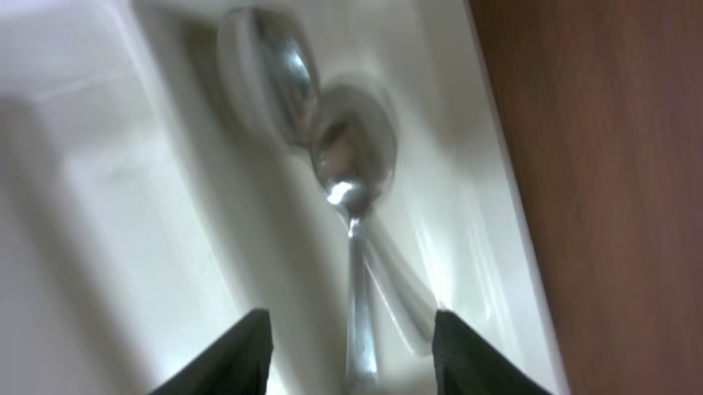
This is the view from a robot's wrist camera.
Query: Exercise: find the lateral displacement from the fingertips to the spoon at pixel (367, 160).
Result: Just about 9 mm to the right.
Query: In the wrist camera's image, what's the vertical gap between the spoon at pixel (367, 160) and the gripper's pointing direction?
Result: Go 16 mm up.
